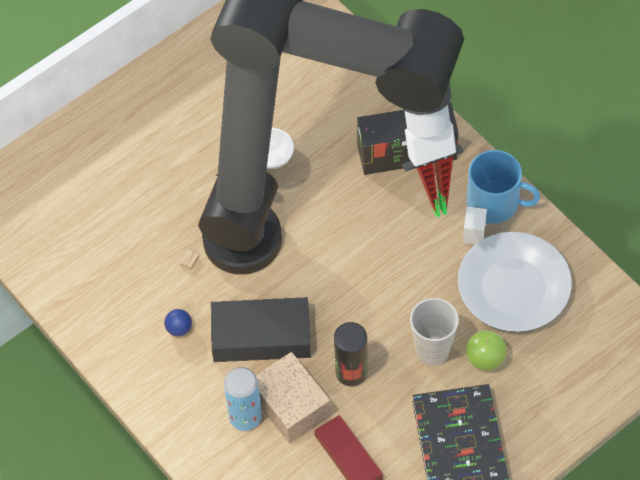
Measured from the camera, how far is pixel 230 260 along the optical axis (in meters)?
3.338

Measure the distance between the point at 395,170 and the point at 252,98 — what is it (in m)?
0.590

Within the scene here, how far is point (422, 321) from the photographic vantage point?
10.645ft

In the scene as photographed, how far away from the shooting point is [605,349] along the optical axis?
3.276 m

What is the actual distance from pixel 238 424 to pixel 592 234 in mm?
1169

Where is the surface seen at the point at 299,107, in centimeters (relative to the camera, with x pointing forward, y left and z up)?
(352.9, 3.6, 23.5)

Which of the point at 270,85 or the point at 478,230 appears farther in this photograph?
the point at 478,230

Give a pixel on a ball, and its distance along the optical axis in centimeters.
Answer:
(178, 322), 327.2 centimeters

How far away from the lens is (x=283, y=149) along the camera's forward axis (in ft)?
11.414

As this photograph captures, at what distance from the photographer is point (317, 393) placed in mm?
3183

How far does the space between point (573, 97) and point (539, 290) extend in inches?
40.22

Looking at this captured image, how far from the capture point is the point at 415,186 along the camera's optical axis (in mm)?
3442

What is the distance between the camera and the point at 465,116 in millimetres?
4240

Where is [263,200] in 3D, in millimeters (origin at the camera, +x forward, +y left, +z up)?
(3267, 93, 65)

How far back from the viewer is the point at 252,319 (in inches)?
128.53

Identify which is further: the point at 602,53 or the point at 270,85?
the point at 602,53

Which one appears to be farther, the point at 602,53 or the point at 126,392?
the point at 602,53

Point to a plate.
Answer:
[514,281]

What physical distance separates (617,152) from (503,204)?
0.903m
